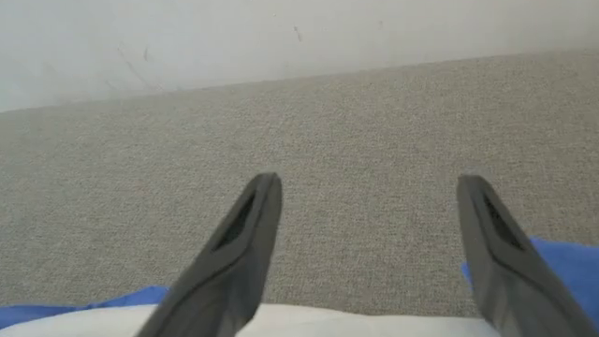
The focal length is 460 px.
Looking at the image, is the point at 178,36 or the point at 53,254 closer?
the point at 53,254

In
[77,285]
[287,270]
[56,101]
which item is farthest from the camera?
[56,101]

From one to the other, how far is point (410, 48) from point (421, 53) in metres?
0.016

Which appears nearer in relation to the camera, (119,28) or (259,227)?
(259,227)

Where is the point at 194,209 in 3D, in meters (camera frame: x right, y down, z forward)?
(-0.071, 0.027, 0.332)

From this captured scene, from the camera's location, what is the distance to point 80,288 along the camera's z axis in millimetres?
308

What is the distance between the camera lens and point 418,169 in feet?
0.979

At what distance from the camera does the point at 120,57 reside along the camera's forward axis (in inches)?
26.62

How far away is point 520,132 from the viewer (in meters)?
0.300

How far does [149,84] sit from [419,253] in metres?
0.555

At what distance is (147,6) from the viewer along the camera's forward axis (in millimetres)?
604

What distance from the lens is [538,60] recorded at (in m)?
0.378

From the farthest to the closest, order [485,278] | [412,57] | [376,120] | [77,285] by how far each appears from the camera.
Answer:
[412,57] > [376,120] > [77,285] > [485,278]

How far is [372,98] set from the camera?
388mm

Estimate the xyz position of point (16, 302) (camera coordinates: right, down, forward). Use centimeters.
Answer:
(-17.3, 8.2, 31.6)

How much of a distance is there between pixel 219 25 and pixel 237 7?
0.039m

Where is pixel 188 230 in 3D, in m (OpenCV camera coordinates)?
(-0.071, 0.040, 0.317)

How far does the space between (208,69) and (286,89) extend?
0.240m

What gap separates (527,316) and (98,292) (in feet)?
0.920

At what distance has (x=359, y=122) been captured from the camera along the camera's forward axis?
36.5cm

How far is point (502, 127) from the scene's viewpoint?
0.311m

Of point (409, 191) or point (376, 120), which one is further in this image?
point (376, 120)

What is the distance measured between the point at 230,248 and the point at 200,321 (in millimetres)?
15
